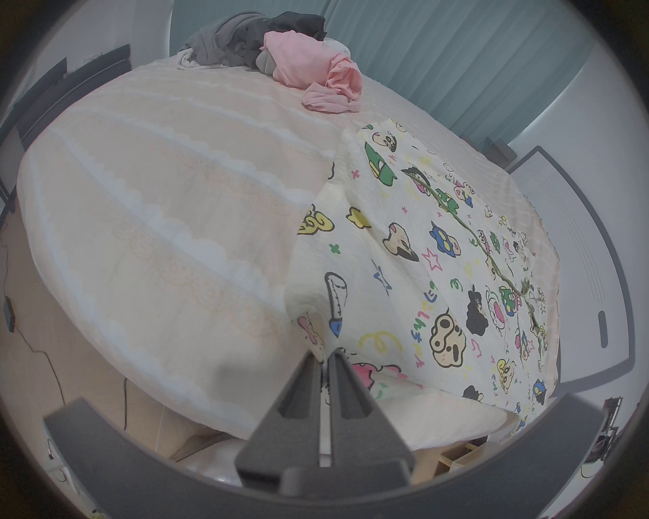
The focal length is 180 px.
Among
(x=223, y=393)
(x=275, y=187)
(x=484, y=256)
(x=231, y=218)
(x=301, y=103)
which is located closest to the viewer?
(x=223, y=393)

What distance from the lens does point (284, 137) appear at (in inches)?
6.59

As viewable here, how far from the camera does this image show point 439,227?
0.184 m

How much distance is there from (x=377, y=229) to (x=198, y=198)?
13.6cm

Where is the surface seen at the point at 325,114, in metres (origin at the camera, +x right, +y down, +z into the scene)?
(0.003, -0.231, 0.229)

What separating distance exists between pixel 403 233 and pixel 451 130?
1.728 meters

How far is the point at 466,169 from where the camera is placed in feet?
1.432

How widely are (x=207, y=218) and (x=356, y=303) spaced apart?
0.113 meters

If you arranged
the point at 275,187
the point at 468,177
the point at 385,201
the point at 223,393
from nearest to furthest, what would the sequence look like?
1. the point at 223,393
2. the point at 275,187
3. the point at 385,201
4. the point at 468,177

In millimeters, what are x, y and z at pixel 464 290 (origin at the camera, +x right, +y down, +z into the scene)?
(156, 34, 161)

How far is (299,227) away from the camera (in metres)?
0.120

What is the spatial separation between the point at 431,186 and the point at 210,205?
26.7 cm

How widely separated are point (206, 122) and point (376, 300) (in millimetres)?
251

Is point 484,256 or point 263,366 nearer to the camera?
point 263,366

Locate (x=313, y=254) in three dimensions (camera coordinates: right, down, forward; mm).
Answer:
(-7, -3, 109)

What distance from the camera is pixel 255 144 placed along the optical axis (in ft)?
0.488

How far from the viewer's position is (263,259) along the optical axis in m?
0.106

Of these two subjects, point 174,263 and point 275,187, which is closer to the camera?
point 174,263

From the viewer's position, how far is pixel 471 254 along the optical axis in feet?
0.631

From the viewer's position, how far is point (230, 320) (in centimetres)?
8.7

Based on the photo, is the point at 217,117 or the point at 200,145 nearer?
the point at 200,145

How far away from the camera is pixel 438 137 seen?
49.5 centimetres
